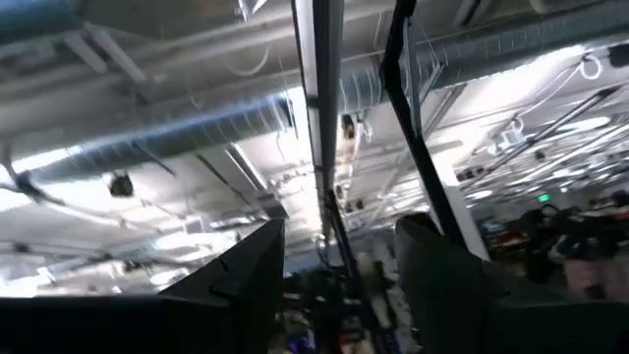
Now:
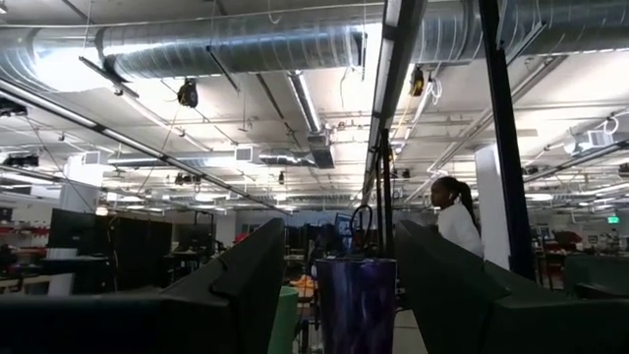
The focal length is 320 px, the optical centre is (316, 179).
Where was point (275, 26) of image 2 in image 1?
[200, 108]
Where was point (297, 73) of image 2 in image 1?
[232, 144]
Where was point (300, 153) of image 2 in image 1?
[252, 212]
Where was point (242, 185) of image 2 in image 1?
[198, 257]
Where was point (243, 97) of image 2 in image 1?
[181, 176]
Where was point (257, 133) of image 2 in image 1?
[203, 203]
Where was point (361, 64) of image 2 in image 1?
[292, 125]
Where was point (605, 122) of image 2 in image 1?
[512, 122]
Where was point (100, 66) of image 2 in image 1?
[12, 184]
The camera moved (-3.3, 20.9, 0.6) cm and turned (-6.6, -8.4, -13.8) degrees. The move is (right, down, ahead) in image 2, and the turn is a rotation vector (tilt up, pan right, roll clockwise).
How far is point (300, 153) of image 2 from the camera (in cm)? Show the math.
Same point in image 1: (252, 212)
Lens distortion: small
Corrected for the turn = (252, 212) rotated by (6.6, 8.4, 13.8) degrees = (298, 165)
Shift in y = 165 - 153 = 12 px
Pixels from centre = 165 - 179 = -14 px
Depth = (focal length * move down - pixels from centre * move ahead) / shift = (320 * 20.9 - (-14) * 0.6) / 12 = (6688 - (-8.4)) / 12 = 6696.4 / 12 = 558.0 cm
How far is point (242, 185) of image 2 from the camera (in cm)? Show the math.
Same point in image 1: (198, 257)
Lens distortion: small
Corrected for the turn = (198, 257) rotated by (6.6, 8.4, 13.8) degrees = (240, 194)
Shift in y = 194 - 185 = 9 px, too small to triangulate
Depth ≈ 596.1 cm
